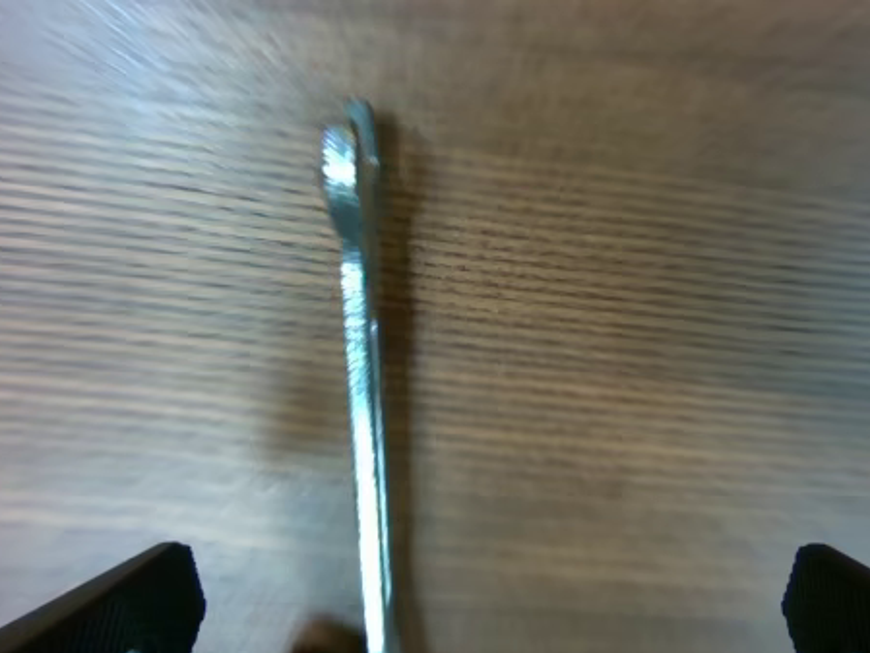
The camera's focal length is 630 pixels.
Give me the fingertip distance to the thin silver wrench. Use centimeters. Answer: 5.7
